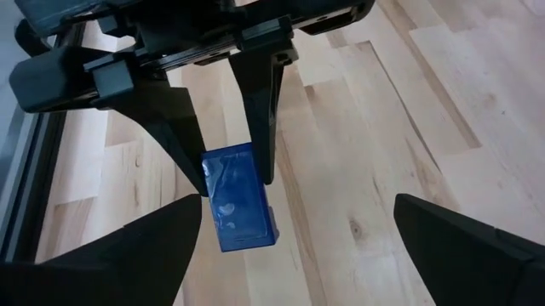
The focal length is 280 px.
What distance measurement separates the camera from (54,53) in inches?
5.25

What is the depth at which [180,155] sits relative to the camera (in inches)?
6.18

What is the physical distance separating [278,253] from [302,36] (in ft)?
0.81

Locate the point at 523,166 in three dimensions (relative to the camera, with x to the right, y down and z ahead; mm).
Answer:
(204, 9, 224)

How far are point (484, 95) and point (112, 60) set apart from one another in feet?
1.00

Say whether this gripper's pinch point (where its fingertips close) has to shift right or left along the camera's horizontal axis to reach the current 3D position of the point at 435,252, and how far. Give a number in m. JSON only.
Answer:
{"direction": "right", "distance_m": 0.039}

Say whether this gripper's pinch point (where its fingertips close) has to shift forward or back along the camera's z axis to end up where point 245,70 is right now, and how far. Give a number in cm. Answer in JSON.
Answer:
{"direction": "forward", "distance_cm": 2.1}

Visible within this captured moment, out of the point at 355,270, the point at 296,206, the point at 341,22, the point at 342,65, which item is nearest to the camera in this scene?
the point at 341,22

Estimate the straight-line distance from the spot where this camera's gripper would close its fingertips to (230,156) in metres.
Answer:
0.06

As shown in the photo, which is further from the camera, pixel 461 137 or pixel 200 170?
pixel 461 137

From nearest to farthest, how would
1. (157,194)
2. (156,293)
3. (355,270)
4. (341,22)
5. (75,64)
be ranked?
(156,293)
(75,64)
(341,22)
(355,270)
(157,194)

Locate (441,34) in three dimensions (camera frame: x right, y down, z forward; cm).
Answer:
(18.3, -13.3, 30.0)

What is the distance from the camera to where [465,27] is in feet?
0.98

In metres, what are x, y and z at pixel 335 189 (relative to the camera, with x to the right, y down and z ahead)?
(0.052, 0.029, 0.236)

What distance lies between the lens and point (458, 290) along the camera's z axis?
0.07 m

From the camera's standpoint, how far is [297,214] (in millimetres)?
230

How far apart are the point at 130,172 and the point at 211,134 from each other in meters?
0.09

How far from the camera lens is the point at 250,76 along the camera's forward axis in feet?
0.44

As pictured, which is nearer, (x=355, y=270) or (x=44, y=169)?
(x=355, y=270)

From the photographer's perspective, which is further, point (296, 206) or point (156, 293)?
point (296, 206)

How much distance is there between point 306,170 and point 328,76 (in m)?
0.11

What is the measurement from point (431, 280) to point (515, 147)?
21.8 centimetres

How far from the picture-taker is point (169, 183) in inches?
10.20

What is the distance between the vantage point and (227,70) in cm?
31.6

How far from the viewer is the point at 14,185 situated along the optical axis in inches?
10.16

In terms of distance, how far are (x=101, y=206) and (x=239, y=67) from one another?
21.3 cm

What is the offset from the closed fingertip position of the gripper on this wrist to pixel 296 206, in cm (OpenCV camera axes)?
(0.8, 2.4, 12.4)
